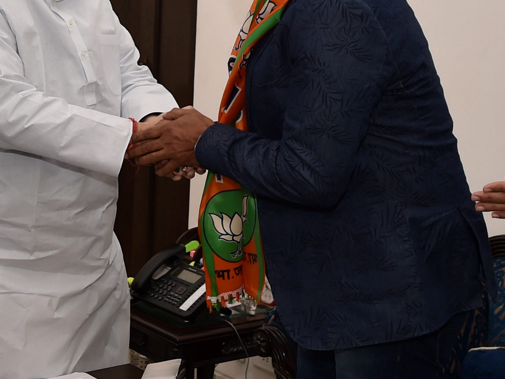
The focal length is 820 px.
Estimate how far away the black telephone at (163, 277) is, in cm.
274.4
